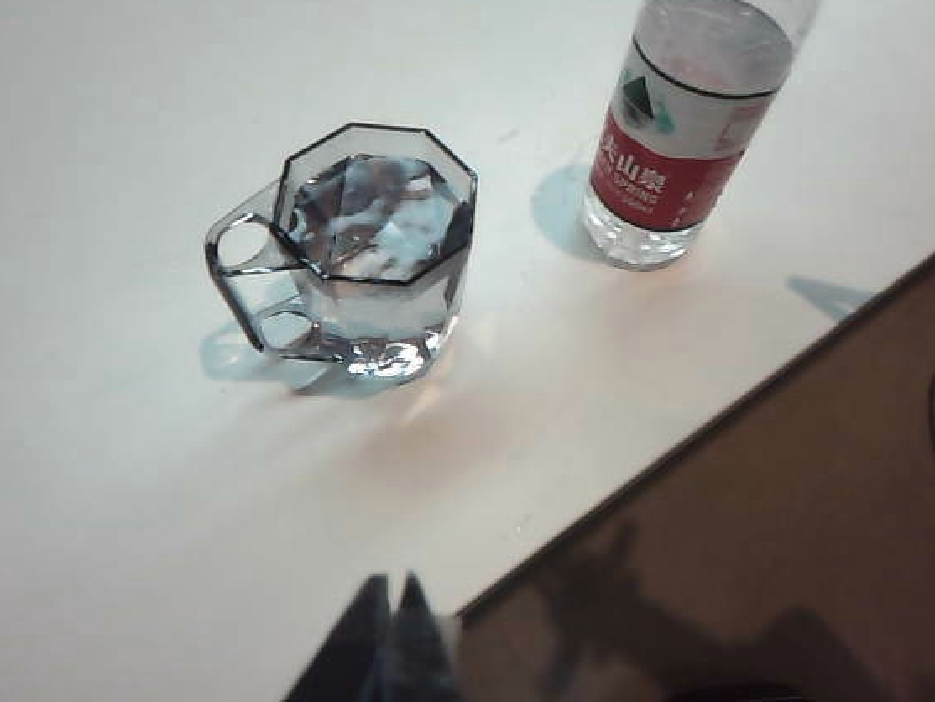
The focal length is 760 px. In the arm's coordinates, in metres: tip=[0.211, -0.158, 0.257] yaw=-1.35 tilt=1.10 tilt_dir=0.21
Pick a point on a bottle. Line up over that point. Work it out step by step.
Bottle: at (697, 98)
Where the gripper would land: below the picture
Gap right in the picture ≈ 0.099 m
Gap up in the picture ≈ 0.220 m
Picture right, in the arm's axes = (cos(yaw), sin(yaw)) = (cos(-1.35), sin(-1.35)) = (0.219, -0.976)
Picture up, in the arm's axes = (-sin(yaw), cos(yaw)) = (0.976, 0.219)
Move = gap right × picture right + gap up × picture up = 0.099 × (0.219, -0.976) + 0.220 × (0.976, 0.219) = (0.236, -0.048) m
New position = tip + move = (0.211, -0.158) + (0.236, -0.048) = (0.447, -0.206) m
Length of the move = √(0.236² + (-0.048)²) = 0.241 m
Lined up already (within 0.02 m)? 0.241 ≥ 0.02, so no
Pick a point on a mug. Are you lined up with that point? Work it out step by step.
Mug: at (373, 240)
Where the gripper would land: below the picture
Gap right in the picture ≈ -0.029 m
Gap up in the picture ≈ 0.173 m
Picture right, in the arm's axes = (cos(yaw), sin(yaw)) = (cos(-1.35), sin(-1.35)) = (0.219, -0.976)
Picture up, in the arm's axes = (-sin(yaw), cos(yaw)) = (0.976, 0.219)
Move = gap right × picture right + gap up × picture up = -0.029 × (0.219, -0.976) + 0.173 × (0.976, 0.219) = (0.162, 0.066) m
New position = tip + move = (0.211, -0.158) + (0.162, 0.066) = (0.373, -0.092) m
Length of the move = √(0.162² + 0.066²) = 0.175 m
Lined up (within 0.02 m)? 0.175 ≥ 0.02, so no
